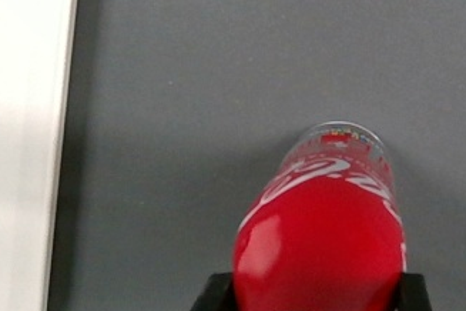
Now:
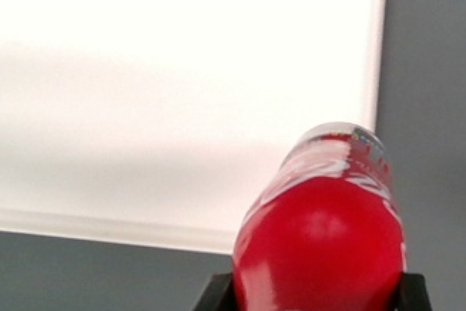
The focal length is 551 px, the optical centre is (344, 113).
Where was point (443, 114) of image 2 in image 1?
[209, 131]
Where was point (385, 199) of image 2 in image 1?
moved
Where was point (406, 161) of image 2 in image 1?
[144, 207]
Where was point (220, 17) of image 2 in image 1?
out of view
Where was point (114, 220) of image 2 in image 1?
out of view
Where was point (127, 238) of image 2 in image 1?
out of view
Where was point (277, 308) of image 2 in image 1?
moved
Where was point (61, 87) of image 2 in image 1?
out of view
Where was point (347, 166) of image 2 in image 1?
moved
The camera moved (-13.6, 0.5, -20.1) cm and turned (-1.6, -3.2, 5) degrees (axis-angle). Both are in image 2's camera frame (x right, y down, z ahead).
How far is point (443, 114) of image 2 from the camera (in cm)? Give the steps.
Match in image 1: (209, 131)
Lens distortion: small
With the camera's turn undone = (209, 131) rotated by (1.6, 3.2, -5) degrees = (243, 126)
Disparity in x = 243 - 443 = -200 px
Pixels from centre = 243 - 344 = -101 px
Depth = (focal length × move right - pixels from centre × move ahead) / disparity = (551 × (-13.6) - (-101) × (-20.1)) / (-200) = (-7493.6 - 2030.1) / (-200) = -9523.7 / (-200) = 47.6 cm
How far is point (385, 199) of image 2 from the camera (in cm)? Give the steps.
Match in image 1: it moved, so can't triangulate
Estimated depth ≈ 17.6 cm
